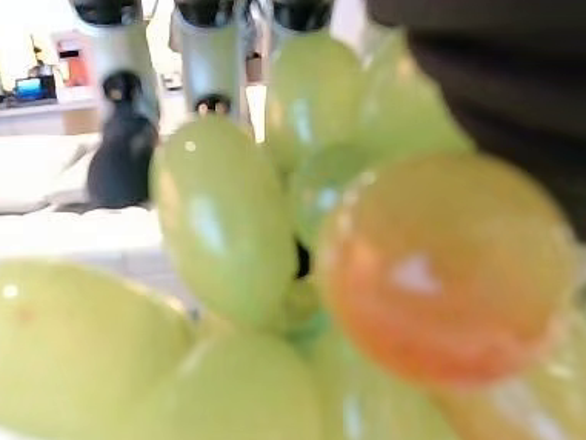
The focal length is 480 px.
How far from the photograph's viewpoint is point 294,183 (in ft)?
0.29

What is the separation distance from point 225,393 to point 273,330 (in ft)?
0.06

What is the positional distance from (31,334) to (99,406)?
0.045 ft

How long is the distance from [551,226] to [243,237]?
1.76 inches

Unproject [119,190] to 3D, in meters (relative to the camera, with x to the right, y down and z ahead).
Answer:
(-0.040, -0.007, 0.106)

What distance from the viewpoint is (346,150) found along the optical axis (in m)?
0.09

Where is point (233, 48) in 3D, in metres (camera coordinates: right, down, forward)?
(-0.016, -0.045, 0.125)

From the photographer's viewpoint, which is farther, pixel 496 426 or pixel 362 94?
pixel 362 94

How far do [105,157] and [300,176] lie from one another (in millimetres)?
49

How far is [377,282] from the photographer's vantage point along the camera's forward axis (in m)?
0.05

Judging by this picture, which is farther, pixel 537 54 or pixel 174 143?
pixel 174 143

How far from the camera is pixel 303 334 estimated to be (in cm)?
8.0

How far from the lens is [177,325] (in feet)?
0.25

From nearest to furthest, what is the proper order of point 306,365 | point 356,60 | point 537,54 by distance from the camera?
point 537,54 < point 306,365 < point 356,60

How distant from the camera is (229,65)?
0.13 meters

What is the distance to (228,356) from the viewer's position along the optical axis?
2.83 inches

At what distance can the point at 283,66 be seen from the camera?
0.11 metres

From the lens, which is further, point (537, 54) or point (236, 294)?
point (236, 294)

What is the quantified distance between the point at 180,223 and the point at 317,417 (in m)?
0.04

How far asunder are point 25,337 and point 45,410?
10mm

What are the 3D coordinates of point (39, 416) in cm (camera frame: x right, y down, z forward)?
(-3.5, 2.7, 6.4)

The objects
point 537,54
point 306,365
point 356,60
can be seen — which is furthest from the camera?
point 356,60

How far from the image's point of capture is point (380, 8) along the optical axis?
0.06m
